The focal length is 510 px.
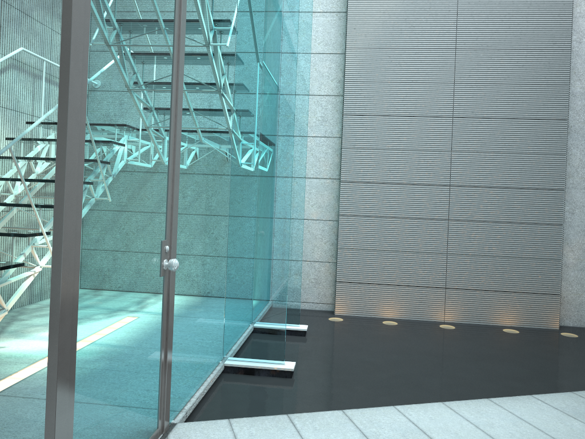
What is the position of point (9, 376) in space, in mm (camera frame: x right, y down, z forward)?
(-1490, 918, 2665)

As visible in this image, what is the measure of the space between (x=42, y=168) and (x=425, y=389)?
131 inches

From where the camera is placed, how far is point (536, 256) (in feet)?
14.8

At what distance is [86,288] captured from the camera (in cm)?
143

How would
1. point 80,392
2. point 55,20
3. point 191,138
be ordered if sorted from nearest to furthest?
1. point 80,392
2. point 191,138
3. point 55,20

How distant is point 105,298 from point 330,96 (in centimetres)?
372

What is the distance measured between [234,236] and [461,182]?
8.02 feet

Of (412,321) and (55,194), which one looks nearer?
(55,194)

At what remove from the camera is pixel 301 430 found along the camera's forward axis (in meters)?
2.18

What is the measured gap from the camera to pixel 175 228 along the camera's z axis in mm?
2117

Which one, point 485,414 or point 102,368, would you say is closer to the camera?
point 102,368

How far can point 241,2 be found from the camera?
3071mm

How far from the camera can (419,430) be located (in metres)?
2.22

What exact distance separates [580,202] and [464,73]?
5.26 feet

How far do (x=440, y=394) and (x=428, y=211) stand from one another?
2090 mm

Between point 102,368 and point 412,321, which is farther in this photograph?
point 412,321

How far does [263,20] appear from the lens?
306cm

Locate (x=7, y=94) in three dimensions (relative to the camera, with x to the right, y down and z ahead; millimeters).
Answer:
(-2238, -846, 3972)

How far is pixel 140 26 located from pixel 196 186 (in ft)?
2.85

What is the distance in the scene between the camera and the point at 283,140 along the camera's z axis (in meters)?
3.04

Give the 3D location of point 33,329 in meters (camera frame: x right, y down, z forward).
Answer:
(-1.83, 0.90, 3.58)

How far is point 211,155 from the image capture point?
2.65m

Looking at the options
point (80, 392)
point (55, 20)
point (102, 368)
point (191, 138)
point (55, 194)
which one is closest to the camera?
point (55, 194)
